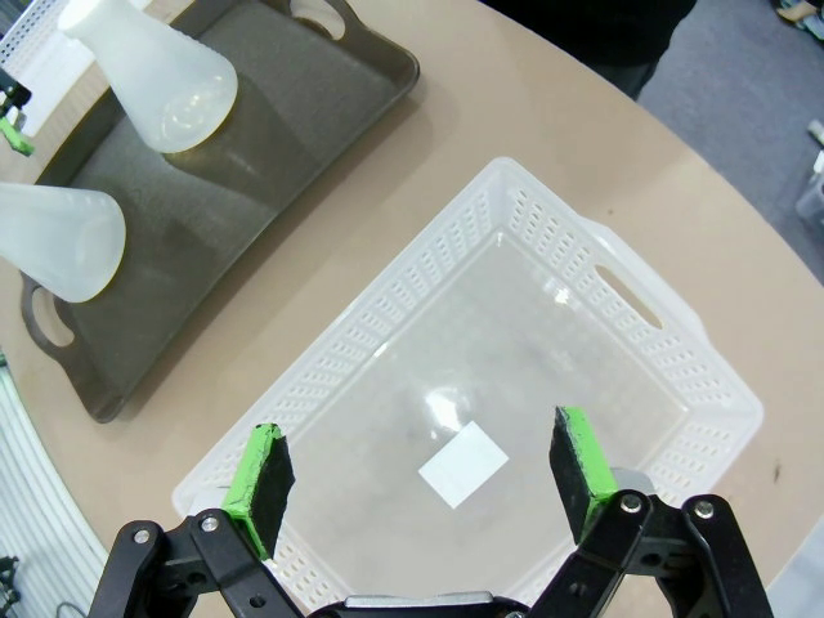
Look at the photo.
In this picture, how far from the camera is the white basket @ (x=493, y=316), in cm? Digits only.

30.9

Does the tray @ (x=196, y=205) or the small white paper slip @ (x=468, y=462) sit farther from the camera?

tray

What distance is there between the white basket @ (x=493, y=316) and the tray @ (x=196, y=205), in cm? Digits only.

25.8

